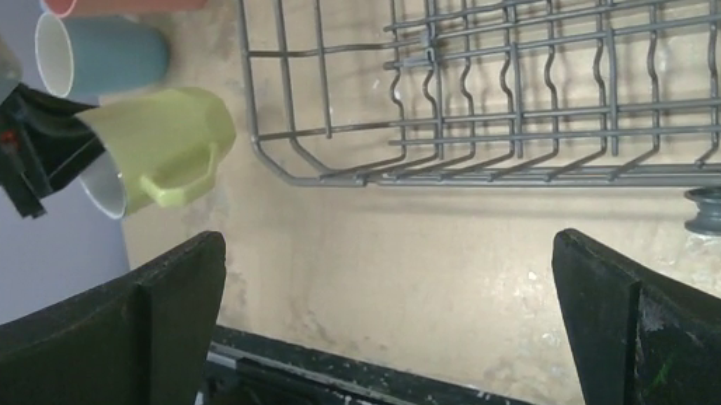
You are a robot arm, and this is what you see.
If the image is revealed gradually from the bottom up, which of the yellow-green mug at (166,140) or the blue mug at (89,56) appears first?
the yellow-green mug
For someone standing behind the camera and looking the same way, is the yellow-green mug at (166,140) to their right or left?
left
